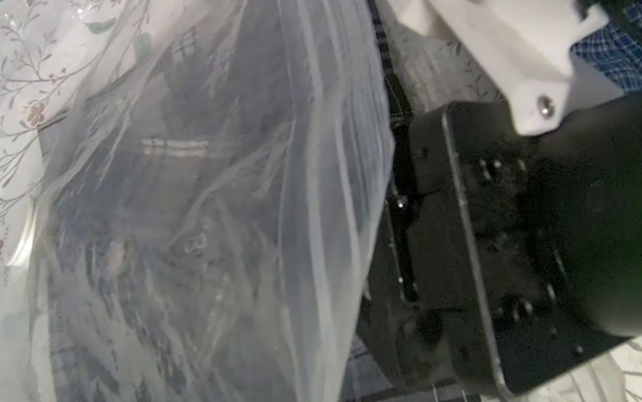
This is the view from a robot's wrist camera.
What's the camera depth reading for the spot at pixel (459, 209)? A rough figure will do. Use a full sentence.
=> By my estimate, the spot at pixel (459, 209) is 4 in from the camera.
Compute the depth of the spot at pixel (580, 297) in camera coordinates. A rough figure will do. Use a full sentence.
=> The distance from the camera to the spot at pixel (580, 297) is 5 in.
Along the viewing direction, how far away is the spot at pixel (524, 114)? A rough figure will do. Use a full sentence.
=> The spot at pixel (524, 114) has a depth from the camera of 5 in.
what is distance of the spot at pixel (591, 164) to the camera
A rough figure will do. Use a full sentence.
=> Looking through the camera, the spot at pixel (591, 164) is about 4 in away.
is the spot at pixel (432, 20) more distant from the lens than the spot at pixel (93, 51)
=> No
